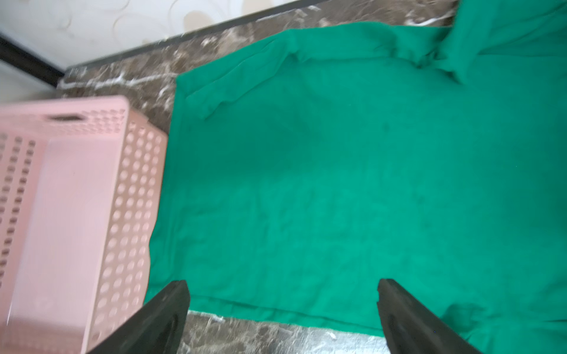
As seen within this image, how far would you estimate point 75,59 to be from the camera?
0.39 metres

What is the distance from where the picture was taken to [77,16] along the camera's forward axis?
0.33 meters

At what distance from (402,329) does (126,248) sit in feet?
0.96

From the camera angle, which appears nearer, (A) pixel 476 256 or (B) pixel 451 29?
(A) pixel 476 256

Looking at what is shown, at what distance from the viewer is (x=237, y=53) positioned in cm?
31.8

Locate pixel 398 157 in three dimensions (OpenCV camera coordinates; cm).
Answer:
(14.8, -2.3, 25.0)

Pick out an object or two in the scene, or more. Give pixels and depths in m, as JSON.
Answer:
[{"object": "basket", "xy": [131, 183], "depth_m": 0.249}]

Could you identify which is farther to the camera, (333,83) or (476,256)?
(333,83)

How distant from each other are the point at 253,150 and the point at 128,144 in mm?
154

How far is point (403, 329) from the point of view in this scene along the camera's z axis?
0.247 feet

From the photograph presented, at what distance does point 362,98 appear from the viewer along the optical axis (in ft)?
0.89

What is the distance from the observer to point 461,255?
0.22m

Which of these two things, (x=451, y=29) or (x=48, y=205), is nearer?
(x=451, y=29)

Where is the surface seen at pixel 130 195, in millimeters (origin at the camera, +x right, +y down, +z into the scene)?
(-188, 22, 247)

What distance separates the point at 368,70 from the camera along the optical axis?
27.9cm

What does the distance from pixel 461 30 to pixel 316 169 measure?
243mm

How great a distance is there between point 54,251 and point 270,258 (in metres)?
0.34

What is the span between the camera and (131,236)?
0.25 meters
